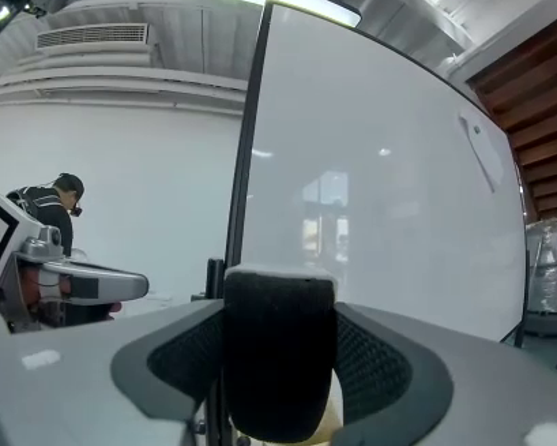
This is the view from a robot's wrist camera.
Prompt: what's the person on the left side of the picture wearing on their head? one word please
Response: cap

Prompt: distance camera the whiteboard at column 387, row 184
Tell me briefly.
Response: 343 millimeters or so.

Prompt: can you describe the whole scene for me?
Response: it's an indoor space with white walls, exposed pipes and a vent up near the ceiling. a big shiny board with a dark frame stands in front of the gripper, with lights and a window reflected in it. someone in dark clothes is off to the left next to some grey and white equipment.

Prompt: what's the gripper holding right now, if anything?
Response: a black block with a white top edge

